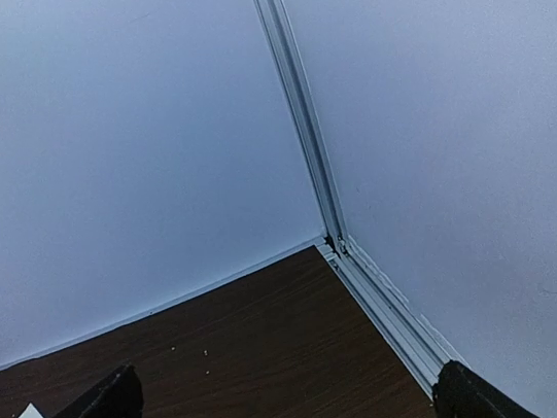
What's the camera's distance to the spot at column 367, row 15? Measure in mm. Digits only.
266
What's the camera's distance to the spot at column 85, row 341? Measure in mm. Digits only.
539
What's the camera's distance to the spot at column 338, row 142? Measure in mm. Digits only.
469
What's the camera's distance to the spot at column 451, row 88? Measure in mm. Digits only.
209
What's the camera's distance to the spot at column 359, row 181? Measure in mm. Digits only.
452
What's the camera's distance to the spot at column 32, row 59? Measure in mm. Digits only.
381
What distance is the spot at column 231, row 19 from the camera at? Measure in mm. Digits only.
448
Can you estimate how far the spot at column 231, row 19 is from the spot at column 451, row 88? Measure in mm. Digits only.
358
